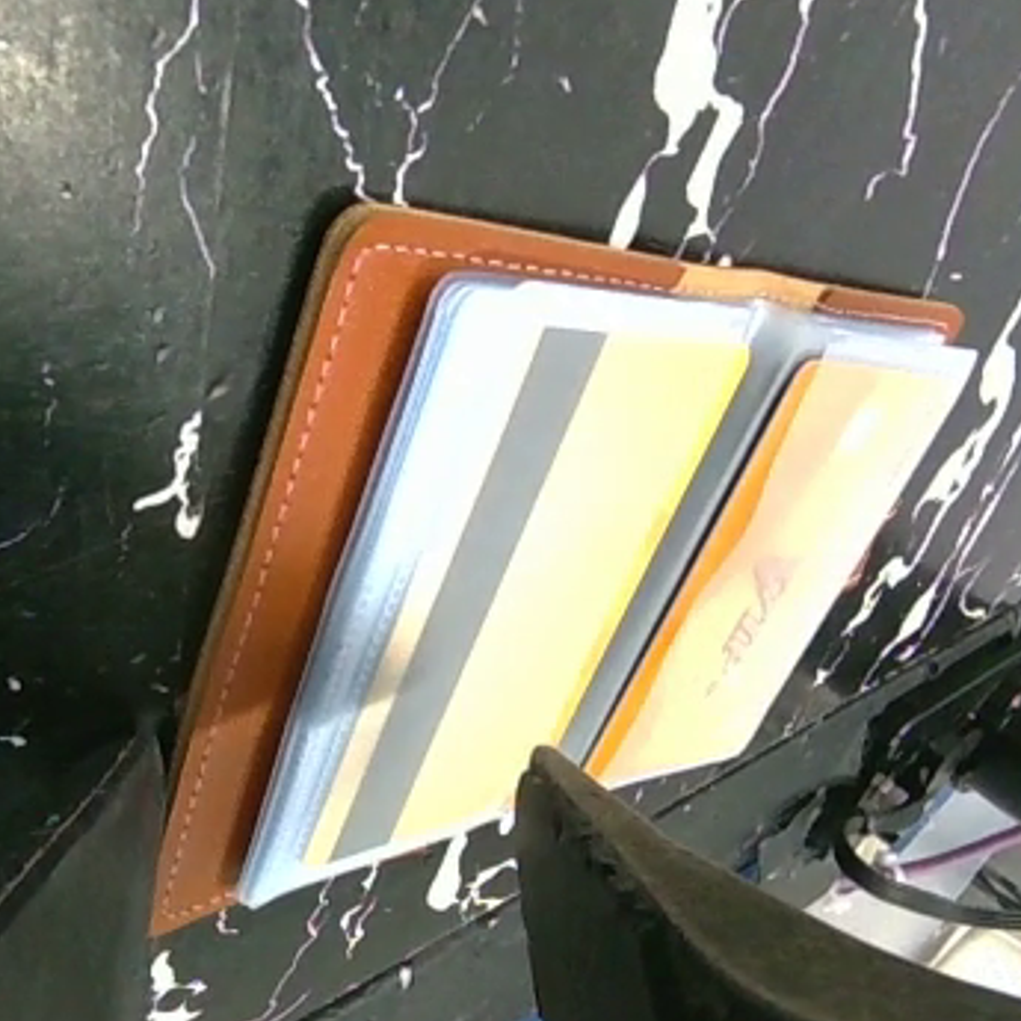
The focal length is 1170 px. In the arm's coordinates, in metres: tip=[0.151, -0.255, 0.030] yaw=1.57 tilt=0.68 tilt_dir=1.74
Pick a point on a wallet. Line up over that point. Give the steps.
Wallet: at (383, 258)
Spot straight below the gripper: (298, 719)
Offset right in the picture ≈ 0.015 m
Offset up in the picture ≈ 0.059 m
Picture right, in the arm's axes = (cos(yaw), sin(yaw)) = (cos(1.57), sin(1.57)) = (0.001, 1.000)
Picture up, in the arm's axes = (-sin(yaw), cos(yaw)) = (-1.000, 0.001)
Move = offset right × picture right + offset up × picture up = 0.015 × (0.001, 1.000) + 0.059 × (-1.000, 0.001) = (-0.059, 0.015) m
Target = tip + move = (0.151, -0.255) + (-0.059, 0.015) = (0.092, -0.240) m
Distance to move = √((-0.059)² + 0.015²) = 0.061 m
Already lined up (within 0.02 m)? 0.061 ≥ 0.02, so no
